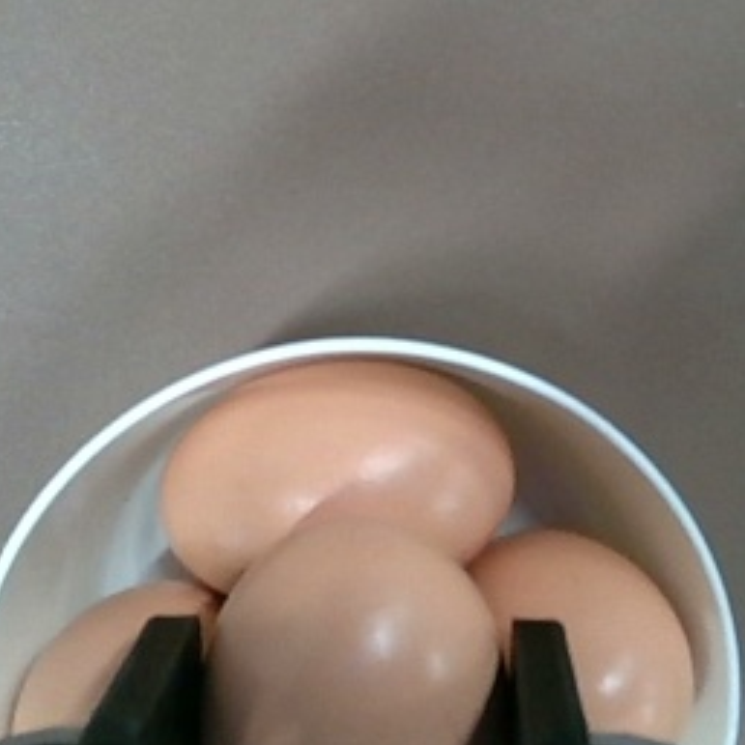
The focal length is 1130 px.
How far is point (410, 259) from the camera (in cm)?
20.9
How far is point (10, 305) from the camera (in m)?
0.20
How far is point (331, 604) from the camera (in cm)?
14.8
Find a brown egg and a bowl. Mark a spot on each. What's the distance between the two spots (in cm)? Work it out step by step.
Brown egg: pixel (384, 442), depth ≈ 17.1 cm
Bowl: pixel (88, 537), depth ≈ 18.2 cm
Difference across the image ≈ 5.2 cm
Depth difference = 18.2 - 17.1 = 1.1 cm
Total distance = sqrt(difference across the image^2 + depth difference^2) = sqrt(5.2^2 + 1.1^2) = 5.3 cm
